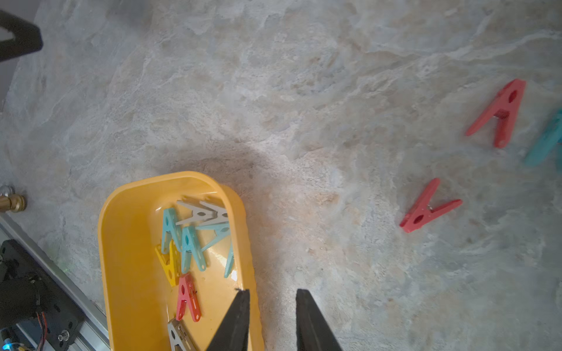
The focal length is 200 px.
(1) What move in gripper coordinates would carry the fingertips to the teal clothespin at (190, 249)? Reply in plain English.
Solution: The hand-frame displacement from the fingertips to the teal clothespin at (190, 249) is 10.4 centimetres left, 8.9 centimetres down and 12.4 centimetres forward.
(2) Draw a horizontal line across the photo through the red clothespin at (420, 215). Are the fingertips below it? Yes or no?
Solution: Yes.
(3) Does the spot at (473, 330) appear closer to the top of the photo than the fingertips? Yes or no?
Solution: No.
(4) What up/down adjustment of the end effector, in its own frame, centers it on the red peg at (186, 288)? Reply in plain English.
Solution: In the gripper frame, the vertical correction needed to align with the red peg at (186, 288) is 13.0 centimetres down.
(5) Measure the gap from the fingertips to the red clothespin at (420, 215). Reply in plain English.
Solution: Distance from the claw tips to the red clothespin at (420, 215) is estimated at 17.8 centimetres.
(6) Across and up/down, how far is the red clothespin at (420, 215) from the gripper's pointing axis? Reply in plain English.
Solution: The alignment correction needed for the red clothespin at (420, 215) in gripper coordinates is 14.5 centimetres right and 2.4 centimetres down.
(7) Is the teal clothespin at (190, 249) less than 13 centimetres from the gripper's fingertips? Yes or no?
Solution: No.
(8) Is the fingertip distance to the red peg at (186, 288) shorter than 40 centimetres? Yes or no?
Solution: Yes.
